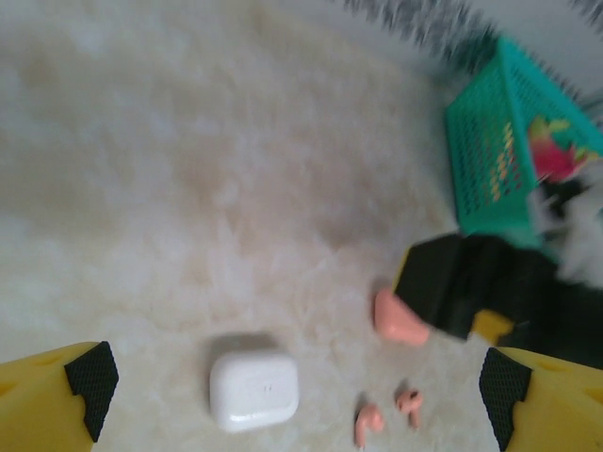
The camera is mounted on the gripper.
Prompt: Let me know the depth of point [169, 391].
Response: Roughly 213mm.

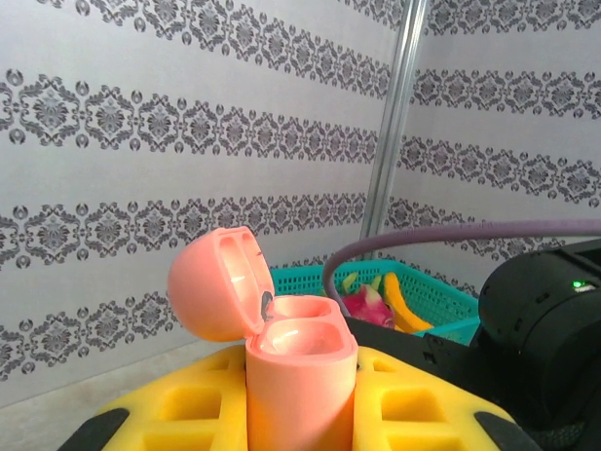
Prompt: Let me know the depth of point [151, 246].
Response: Roughly 518mm.

